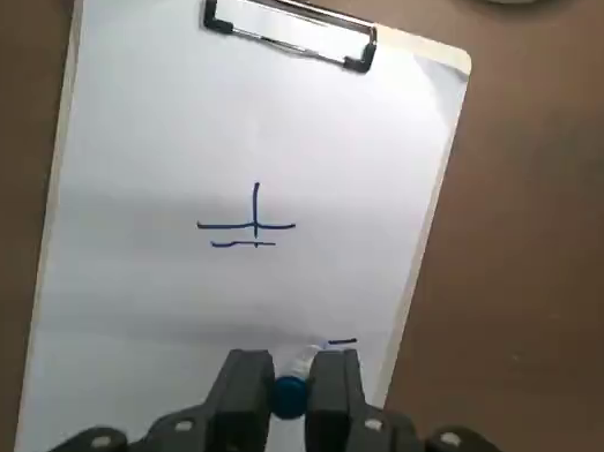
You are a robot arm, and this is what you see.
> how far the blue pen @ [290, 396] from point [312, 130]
About 16.7 centimetres.
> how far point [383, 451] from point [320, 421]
About 2.3 centimetres.
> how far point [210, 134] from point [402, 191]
About 11.9 centimetres.
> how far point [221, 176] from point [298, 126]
About 5.3 centimetres.
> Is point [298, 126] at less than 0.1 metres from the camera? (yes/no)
no
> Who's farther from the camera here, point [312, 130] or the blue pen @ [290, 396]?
My answer is point [312, 130].
